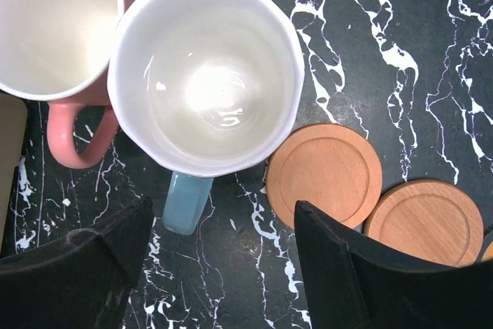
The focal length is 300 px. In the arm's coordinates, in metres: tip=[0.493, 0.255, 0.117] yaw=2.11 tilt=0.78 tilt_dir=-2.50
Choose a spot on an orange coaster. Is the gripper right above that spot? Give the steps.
Orange coaster: pixel (324, 171)
Spot straight below the gripper: (237, 180)
Error right in the image ~ 0.068 m
Error up in the image ~ 0.008 m
Image right, in the arm's axes = (cos(yaw), sin(yaw)) = (cos(2.11), sin(2.11)) = (-0.513, 0.858)
Image up, in the arm's axes = (-sin(yaw), cos(yaw)) = (-0.858, -0.513)
Move = error right * image right + error up * image up = 0.068 * (-0.513, 0.858) + 0.008 * (-0.858, -0.513) = (-0.042, 0.054) m
New position = tip + move = (0.493, 0.255) + (-0.042, 0.054) = (0.451, 0.309) m
Length of the move = sqrt((-0.042)**2 + 0.054**2) = 0.068 m
Lined up (within 0.02 m)? 0.068 >= 0.02, so no
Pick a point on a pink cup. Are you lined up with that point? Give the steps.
Pink cup: pixel (33, 43)
Spot straight below the gripper: (237, 180)
Error right in the image ~ -0.103 m
Error up in the image ~ 0.085 m
Image right, in the arm's axes = (cos(yaw), sin(yaw)) = (cos(2.11), sin(2.11)) = (-0.513, 0.858)
Image up, in the arm's axes = (-sin(yaw), cos(yaw)) = (-0.858, -0.513)
Move = error right * image right + error up * image up = -0.103 * (-0.513, 0.858) + 0.085 * (-0.858, -0.513) = (-0.020, -0.132) m
New position = tip + move = (0.493, 0.255) + (-0.020, -0.132) = (0.473, 0.123) m
Length of the move = sqrt((-0.020)**2 + (-0.132)**2) = 0.134 m
Lined up (within 0.02 m)? 0.134 >= 0.02, so no
